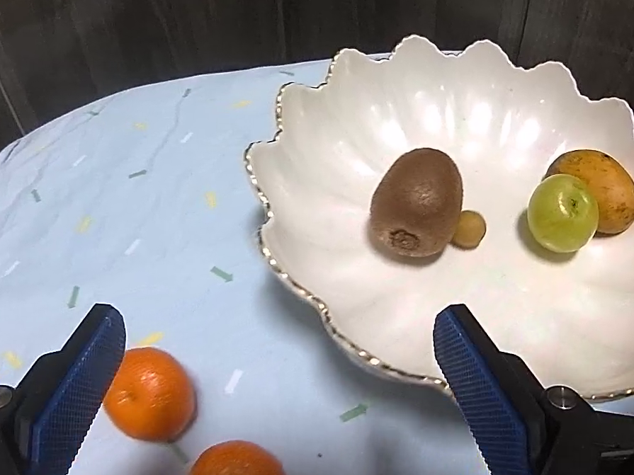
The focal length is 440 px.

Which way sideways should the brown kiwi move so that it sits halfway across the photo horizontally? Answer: left
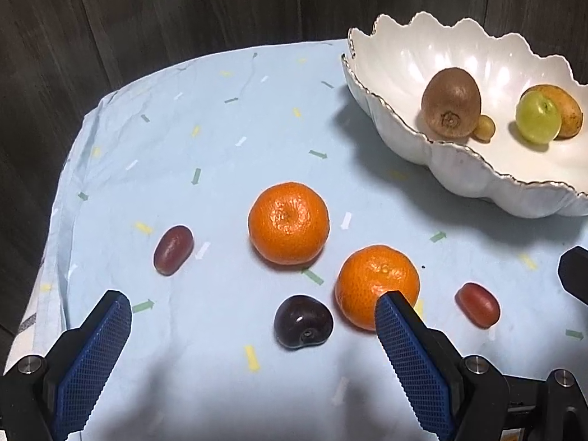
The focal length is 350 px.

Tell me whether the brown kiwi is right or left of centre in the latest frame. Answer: right
